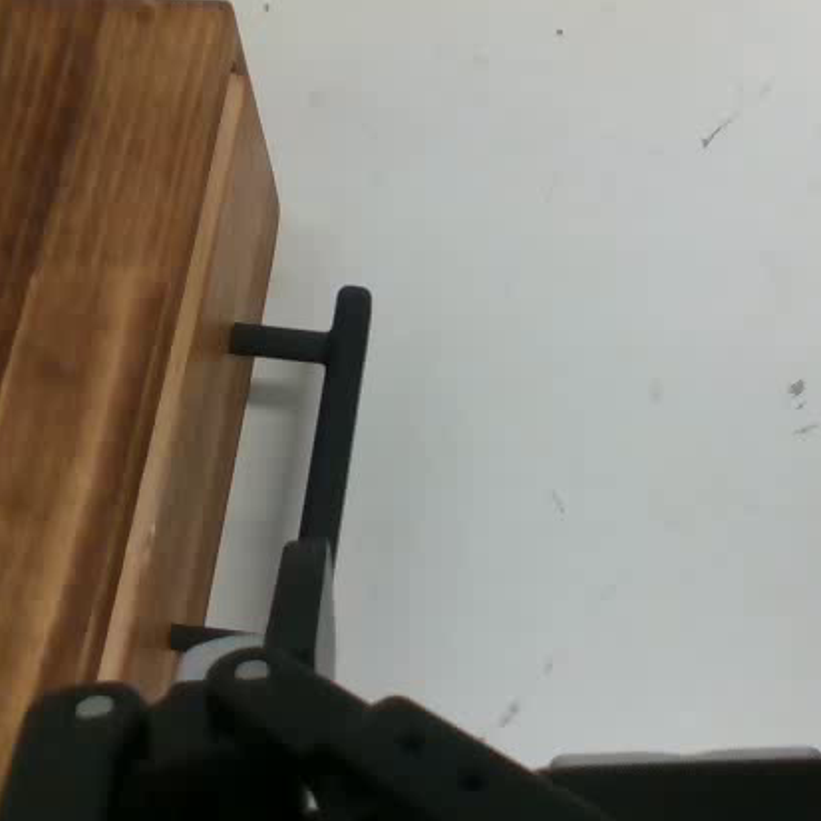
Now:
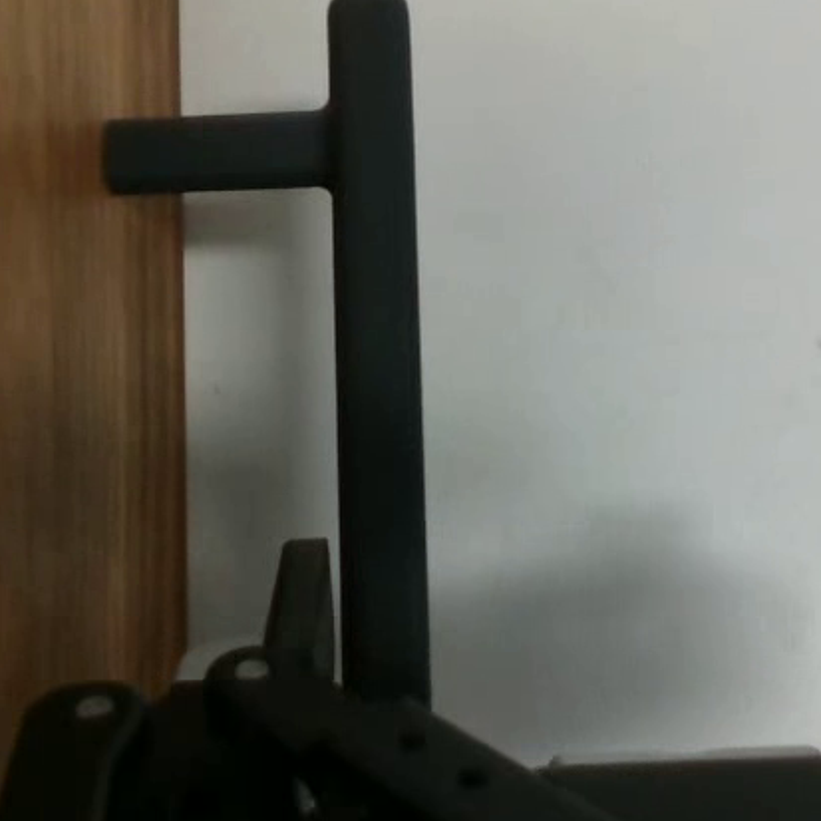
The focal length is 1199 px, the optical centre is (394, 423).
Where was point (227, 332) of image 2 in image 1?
[259, 445]
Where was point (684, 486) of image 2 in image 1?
[475, 550]
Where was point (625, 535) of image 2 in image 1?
[442, 570]
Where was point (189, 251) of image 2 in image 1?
[250, 399]
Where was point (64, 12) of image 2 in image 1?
[230, 276]
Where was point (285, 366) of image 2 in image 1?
[285, 465]
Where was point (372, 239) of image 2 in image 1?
[340, 385]
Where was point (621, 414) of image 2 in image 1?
[449, 512]
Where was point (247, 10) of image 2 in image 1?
[298, 300]
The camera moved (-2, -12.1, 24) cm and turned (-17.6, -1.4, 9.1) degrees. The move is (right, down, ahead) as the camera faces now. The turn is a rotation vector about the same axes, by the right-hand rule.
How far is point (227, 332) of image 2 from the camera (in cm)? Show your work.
Match in image 1: (259, 445)
Lens distortion: small
Corrected for the turn = (259, 445) rotated by (17.6, 1.4, -9.1) degrees = (259, 89)
Parallax in y = 89 − 332 = -243 px
Pixels from centre = 89 − 423 = -334 px
Depth = (focal length × move down − pixels from centre × move ahead) / parallax = (1199 × (-12.1) − (-334) × 24) / (-243) = (-14507.9 − (-8016)) / (-243) = -6491.9 / (-243) = 26.7 cm
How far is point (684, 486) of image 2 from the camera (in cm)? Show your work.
Match in image 1: (475, 550)
Lens distortion: small
Corrected for the turn = (475, 550) rotated by (17.6, 1.4, -9.1) degrees = (496, 162)
Parallax in y = 162 − 486 = -324 px
Pixels from centre = 162 − 423 = -261 px
Depth = (focal length × move down − pixels from centre × move ahead) / parallax = (1199 × (-12.1) − (-261) × 24) / (-324) = (-14507.9 − (-6264)) / (-324) = -8243.9 / (-324) = 25.4 cm
